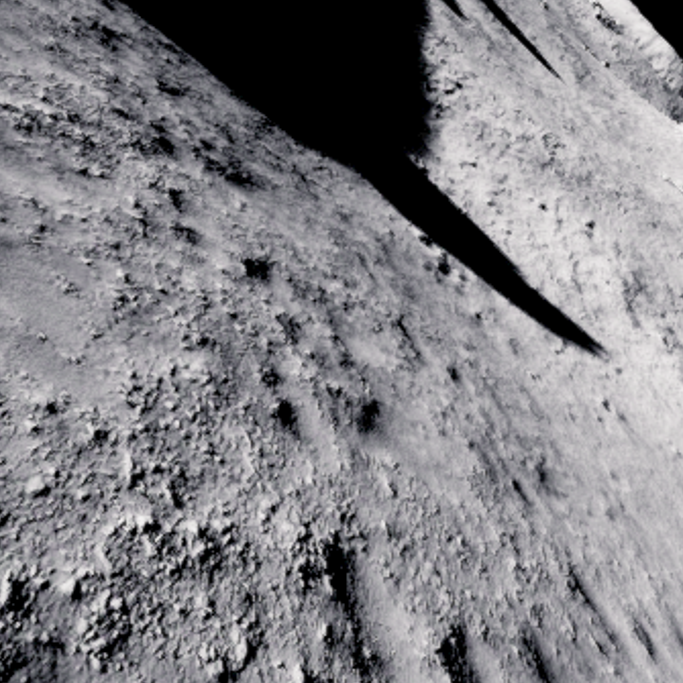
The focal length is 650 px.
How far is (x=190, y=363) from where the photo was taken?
4.42 metres

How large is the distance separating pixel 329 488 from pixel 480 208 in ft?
67.1

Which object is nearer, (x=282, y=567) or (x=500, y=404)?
(x=282, y=567)

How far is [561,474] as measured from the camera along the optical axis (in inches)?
391

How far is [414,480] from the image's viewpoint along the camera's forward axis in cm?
579

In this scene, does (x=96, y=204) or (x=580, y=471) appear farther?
(x=580, y=471)

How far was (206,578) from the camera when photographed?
3.07 meters

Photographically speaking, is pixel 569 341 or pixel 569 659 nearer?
pixel 569 659

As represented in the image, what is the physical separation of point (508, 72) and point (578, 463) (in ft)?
129

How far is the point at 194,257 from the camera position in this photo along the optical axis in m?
5.79

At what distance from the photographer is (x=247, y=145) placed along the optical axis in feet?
35.1

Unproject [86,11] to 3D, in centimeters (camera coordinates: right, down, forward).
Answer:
(-349, -450, 905)

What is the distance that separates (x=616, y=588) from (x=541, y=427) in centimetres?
379

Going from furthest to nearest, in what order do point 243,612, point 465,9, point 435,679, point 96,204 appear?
1. point 465,9
2. point 96,204
3. point 435,679
4. point 243,612

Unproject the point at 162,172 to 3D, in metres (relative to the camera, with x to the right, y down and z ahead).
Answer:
(-1.86, -1.74, 6.78)

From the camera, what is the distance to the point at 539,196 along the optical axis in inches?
1156

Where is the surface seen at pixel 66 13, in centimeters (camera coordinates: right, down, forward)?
(-346, -411, 830)

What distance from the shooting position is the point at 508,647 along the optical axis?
4.77m

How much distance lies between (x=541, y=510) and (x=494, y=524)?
5.95 feet

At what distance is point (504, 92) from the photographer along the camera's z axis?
38.4 m

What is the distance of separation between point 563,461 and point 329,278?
199 inches

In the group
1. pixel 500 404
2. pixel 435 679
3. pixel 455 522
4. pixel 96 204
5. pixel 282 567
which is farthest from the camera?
pixel 500 404

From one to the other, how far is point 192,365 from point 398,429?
2.65 metres
